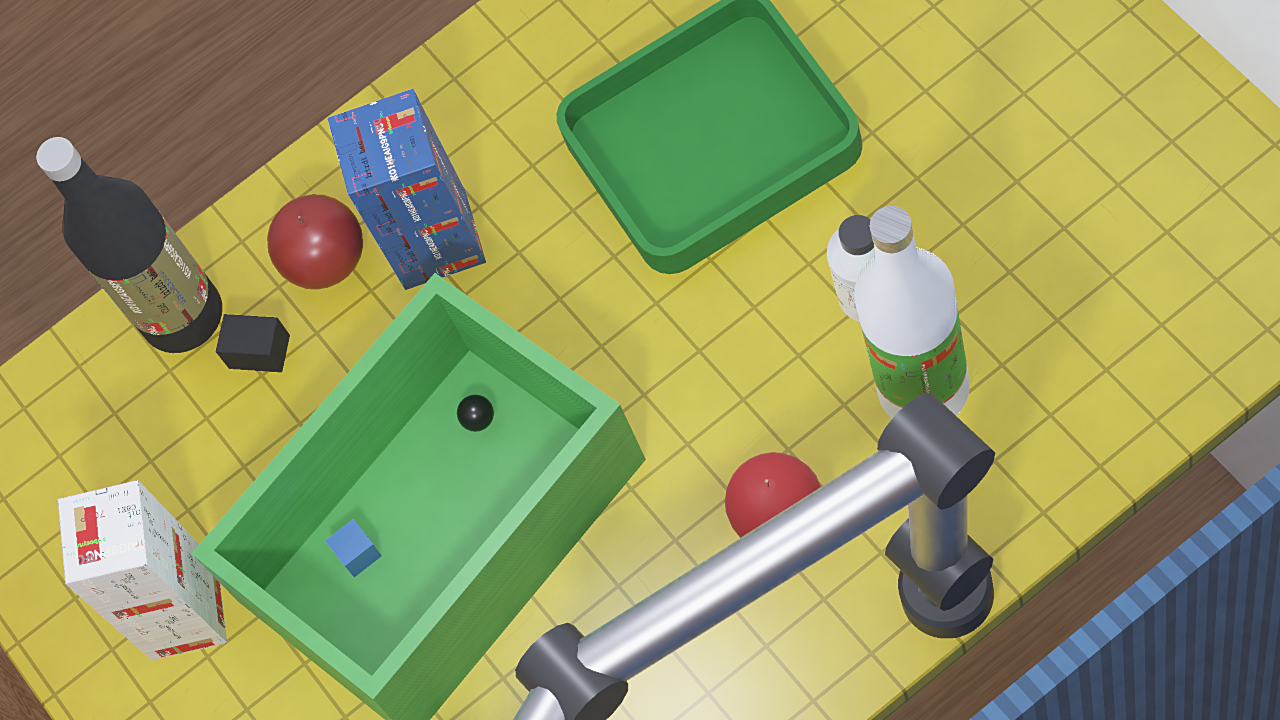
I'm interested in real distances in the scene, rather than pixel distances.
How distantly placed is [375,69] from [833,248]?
57.24 inches

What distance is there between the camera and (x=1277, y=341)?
2.197m

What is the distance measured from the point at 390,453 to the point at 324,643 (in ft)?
0.771

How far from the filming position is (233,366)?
2.346 meters

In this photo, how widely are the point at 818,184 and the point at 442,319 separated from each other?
344mm

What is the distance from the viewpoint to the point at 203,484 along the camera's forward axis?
2.314 meters

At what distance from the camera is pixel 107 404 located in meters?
2.361

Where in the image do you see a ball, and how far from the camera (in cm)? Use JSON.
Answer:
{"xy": [475, 413], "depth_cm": 226.0}

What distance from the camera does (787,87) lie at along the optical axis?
7.760 feet

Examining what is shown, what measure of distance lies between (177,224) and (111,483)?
1.203 meters

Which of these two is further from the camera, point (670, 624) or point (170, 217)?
point (170, 217)

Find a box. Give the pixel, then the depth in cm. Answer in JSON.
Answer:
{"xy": [406, 189], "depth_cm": 220.6}

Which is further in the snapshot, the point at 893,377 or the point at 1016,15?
the point at 1016,15

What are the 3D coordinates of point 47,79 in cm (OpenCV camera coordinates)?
(-78.8, -37.3, 361.6)

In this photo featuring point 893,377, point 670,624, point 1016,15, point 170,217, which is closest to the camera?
point 670,624

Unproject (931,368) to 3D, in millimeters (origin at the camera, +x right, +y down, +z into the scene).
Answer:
(227, 7, 2113)

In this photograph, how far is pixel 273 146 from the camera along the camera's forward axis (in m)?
3.513

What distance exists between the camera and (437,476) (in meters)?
2.275

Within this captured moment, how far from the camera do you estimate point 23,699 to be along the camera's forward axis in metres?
2.686
